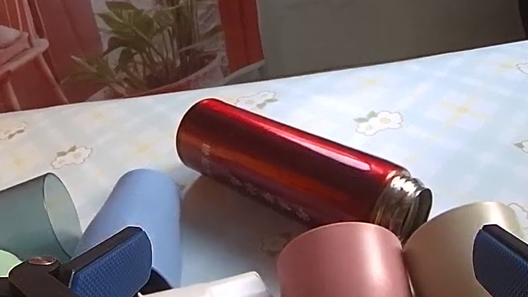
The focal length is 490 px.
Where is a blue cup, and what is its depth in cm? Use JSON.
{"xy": [145, 199], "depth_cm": 31.3}
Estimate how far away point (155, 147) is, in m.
0.467
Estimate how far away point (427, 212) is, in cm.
30.9
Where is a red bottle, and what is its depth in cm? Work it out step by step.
Location: (319, 181)
Endpoints: (288, 214), (316, 135)
Apparent size = √((316 − 288)² + (214 − 135)²) = 84 px
True size ≈ 5.8 cm
Depth = focal length × true size / apparent size = 490 × 5.8 / 84 = 33.8 cm
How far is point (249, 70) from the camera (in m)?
1.242
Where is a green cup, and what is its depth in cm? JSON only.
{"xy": [28, 219], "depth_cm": 30.8}
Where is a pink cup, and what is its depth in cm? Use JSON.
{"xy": [344, 282], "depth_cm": 23.2}
